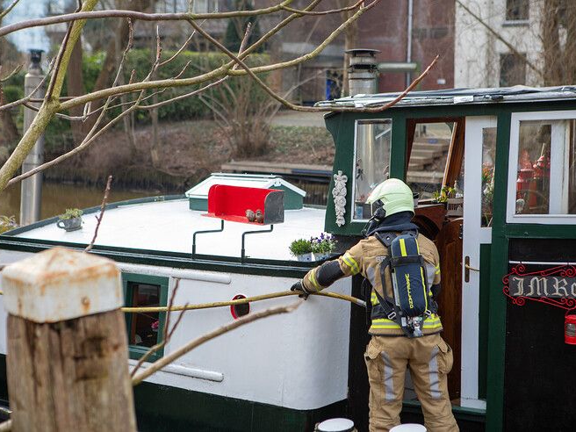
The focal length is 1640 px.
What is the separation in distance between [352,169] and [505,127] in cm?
119

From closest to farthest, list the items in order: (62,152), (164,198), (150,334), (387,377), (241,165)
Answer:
(387,377) < (150,334) < (164,198) < (241,165) < (62,152)

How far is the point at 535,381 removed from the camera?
384 inches

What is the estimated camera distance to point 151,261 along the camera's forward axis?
11.0 meters

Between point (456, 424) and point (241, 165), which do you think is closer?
point (456, 424)

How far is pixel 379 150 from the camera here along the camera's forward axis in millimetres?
10587

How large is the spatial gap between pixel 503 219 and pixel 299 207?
6.10m

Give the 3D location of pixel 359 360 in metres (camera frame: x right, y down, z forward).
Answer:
(0.45, 0.91, 10.41)

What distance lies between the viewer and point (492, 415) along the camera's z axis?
990 cm

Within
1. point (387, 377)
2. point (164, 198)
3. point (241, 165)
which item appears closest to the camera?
point (387, 377)

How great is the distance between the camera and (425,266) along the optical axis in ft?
30.8

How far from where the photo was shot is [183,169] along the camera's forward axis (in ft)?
159

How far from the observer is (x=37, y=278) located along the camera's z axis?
11.2 feet

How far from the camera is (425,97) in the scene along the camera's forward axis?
1023 cm

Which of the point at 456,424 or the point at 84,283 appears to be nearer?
the point at 84,283

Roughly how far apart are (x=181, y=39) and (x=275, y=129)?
4.97 m

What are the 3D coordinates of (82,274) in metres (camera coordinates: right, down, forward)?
(-0.43, 0.12, 3.46)

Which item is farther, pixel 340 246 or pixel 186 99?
pixel 186 99

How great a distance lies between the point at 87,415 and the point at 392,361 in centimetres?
602

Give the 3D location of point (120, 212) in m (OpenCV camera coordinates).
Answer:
(-1.53, -0.04, 15.02)

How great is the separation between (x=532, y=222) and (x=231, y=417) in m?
2.39

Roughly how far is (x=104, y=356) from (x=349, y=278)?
7.04 meters

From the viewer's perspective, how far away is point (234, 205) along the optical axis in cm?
1269
